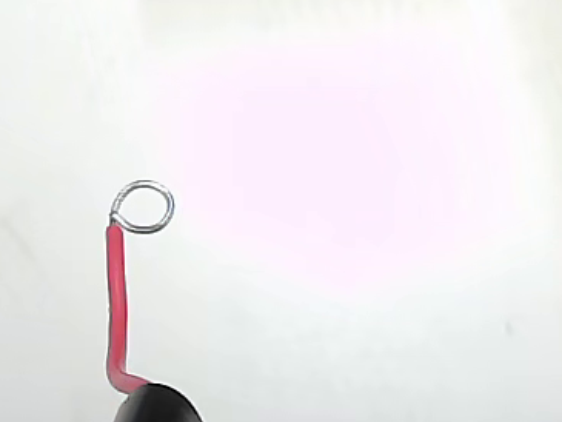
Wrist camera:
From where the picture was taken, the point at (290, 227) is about 256 millimeters away.
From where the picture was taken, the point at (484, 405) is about 241 millimeters away.
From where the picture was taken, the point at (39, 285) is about 245 millimeters away.
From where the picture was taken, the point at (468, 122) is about 272 millimeters away.
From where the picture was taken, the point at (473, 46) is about 282 millimeters away.
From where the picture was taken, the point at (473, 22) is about 286 millimeters away.
